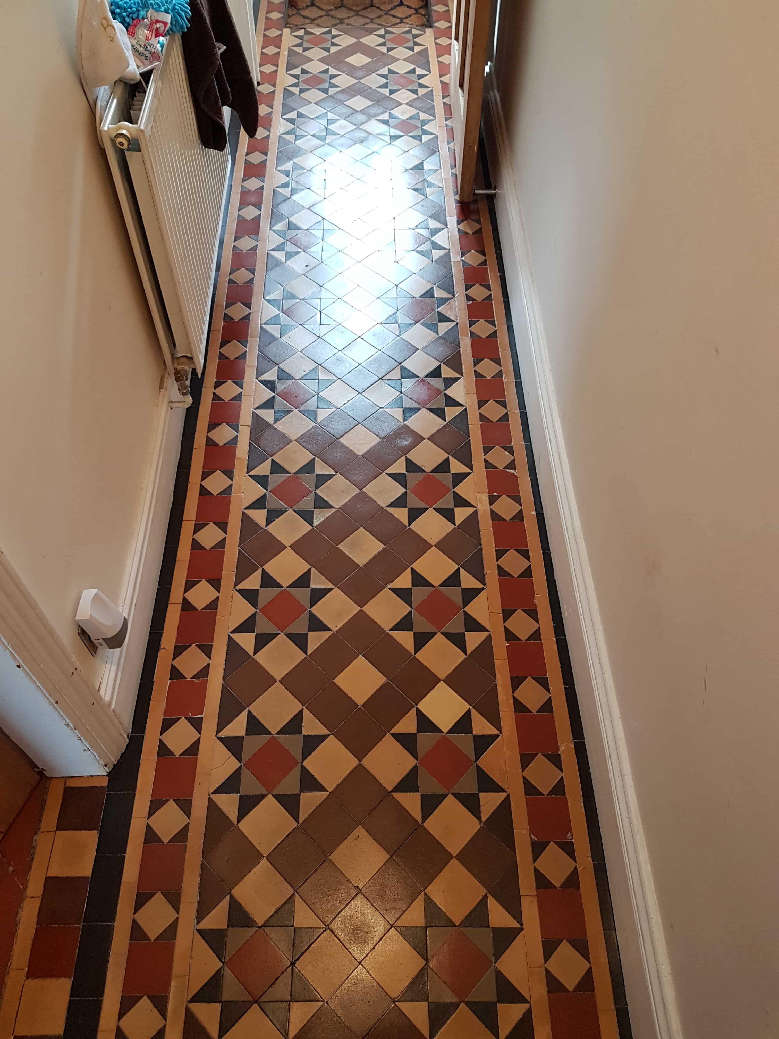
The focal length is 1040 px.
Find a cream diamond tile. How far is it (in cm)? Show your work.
Location: (393, 963)
Opposite edges: (392, 929), (396, 998)
Span in pixels = sqrt((396 - 392)^2 + (998 - 929)^2) = 69 px
True span: about 10.1 cm
Distance from the camera = focal length * true span / span in pixels = 1040 * 10.1 / 69 = 152.2 cm
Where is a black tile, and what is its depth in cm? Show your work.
Location: (104, 889)
Opposite edges: (96, 923), (111, 855)
Span in pixels = sqrt((111 - 96)^2 + (923 - 855)^2) = 70 px
True span: about 10.3 cm
Distance from the camera = focal length * true span / span in pixels = 1040 * 10.3 / 70 = 153.0 cm
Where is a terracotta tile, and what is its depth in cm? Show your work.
Location: (257, 963)
Opposite edges: (249, 994), (266, 934)
Span in pixels = sqrt((266 - 249)^2 + (994 - 934)^2) = 62 px
True span: about 9.1 cm
Distance from the camera = focal length * true span / span in pixels = 1040 * 9.1 / 62 = 152.6 cm
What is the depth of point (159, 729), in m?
1.690
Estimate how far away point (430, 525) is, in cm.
192.5
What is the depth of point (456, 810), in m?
1.627
